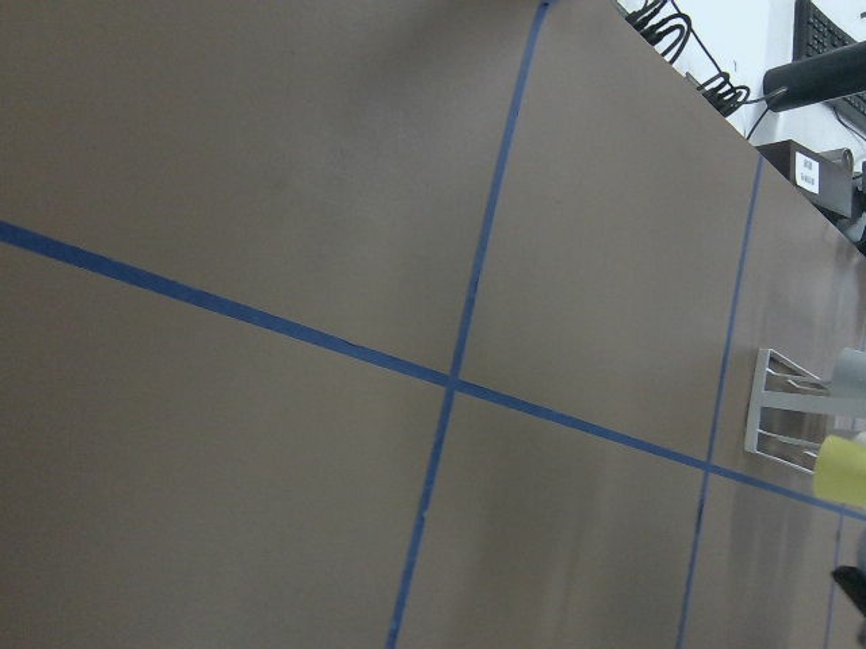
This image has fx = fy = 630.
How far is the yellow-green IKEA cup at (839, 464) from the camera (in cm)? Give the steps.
Actual span ~ 7.2 cm
Endpoints: (839, 437), (839, 502)
Apparent span = 502 - 437 = 65 px
Depth = focal length * actual span / apparent span = 630 * 7.2 / 65 = 69.8 cm
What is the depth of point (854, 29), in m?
1.217
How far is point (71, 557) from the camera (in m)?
0.341
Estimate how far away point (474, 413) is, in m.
0.513
